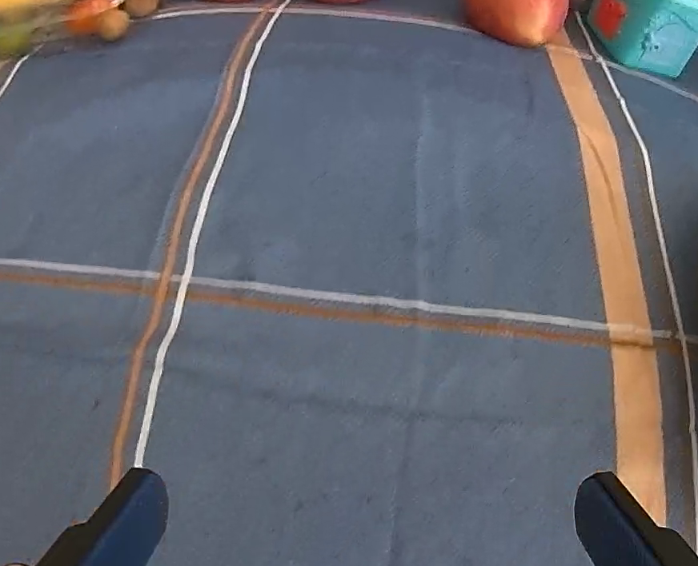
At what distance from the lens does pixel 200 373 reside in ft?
0.603

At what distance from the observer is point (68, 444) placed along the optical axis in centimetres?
16.6

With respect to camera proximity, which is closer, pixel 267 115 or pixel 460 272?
pixel 460 272

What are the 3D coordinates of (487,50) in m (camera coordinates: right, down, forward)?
(0.090, -0.156, 0.292)

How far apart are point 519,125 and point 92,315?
238mm

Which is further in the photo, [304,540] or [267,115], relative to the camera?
[267,115]

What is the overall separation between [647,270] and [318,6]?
0.904ft

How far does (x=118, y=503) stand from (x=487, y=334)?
0.513 ft

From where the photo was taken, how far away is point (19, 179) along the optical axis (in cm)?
23.2

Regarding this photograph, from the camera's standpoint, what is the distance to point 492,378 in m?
0.188

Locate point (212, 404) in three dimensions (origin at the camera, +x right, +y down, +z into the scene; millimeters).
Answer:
(-52, 46, 178)

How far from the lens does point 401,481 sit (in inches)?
6.57

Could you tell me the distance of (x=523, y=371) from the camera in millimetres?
189

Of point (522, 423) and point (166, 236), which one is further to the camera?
point (166, 236)

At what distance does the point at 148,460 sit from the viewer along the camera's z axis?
16.6cm

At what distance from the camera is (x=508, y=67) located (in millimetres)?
284

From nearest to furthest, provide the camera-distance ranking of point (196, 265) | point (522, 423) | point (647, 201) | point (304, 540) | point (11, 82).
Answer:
point (304, 540) → point (522, 423) → point (196, 265) → point (647, 201) → point (11, 82)

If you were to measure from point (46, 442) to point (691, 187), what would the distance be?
1.192 feet

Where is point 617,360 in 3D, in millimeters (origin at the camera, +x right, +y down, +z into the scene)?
(119, 32, 193)

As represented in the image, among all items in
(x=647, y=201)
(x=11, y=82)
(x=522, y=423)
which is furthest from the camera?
(x=11, y=82)

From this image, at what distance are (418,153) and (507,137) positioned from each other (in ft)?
0.173

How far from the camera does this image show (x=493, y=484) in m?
0.167

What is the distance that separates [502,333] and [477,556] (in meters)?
0.091
